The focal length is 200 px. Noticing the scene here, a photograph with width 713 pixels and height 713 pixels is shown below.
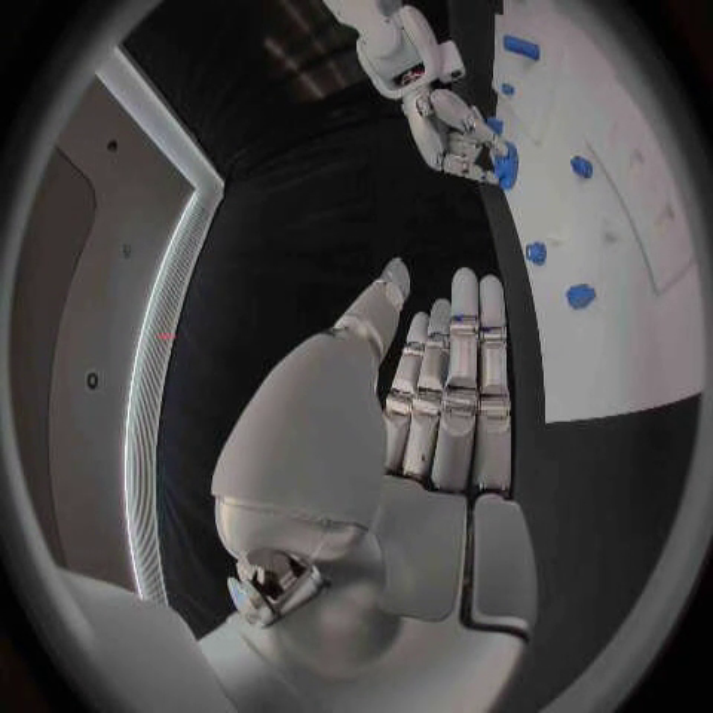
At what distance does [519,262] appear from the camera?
9.30 inches

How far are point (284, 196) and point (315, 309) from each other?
0.651m

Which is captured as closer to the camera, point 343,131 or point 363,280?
point 363,280

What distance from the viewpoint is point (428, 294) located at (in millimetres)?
597

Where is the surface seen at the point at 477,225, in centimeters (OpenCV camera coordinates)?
(43.5, -39.1, 60.7)

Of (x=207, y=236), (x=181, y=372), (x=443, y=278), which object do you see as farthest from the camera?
(x=207, y=236)

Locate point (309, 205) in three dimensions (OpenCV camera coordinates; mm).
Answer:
(-235, -579, 842)

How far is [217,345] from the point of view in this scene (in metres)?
0.766

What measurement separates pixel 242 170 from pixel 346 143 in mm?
801

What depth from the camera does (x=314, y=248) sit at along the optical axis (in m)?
0.764

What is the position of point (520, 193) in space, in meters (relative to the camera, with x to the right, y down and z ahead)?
(0.231, -0.188, 0.197)

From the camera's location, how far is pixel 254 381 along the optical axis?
0.680 metres

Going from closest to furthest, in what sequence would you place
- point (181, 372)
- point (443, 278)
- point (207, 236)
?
point (443, 278)
point (181, 372)
point (207, 236)

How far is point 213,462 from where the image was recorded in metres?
0.639

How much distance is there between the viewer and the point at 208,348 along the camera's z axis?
77.6 cm

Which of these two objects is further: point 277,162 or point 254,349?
point 277,162

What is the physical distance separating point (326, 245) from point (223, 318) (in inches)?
21.06

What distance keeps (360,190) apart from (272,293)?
1.730 ft

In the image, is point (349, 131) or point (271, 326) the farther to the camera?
point (349, 131)

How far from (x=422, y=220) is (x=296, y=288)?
0.522 meters

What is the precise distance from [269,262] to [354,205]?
1.375ft

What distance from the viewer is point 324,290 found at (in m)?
0.701

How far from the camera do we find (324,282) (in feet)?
2.328
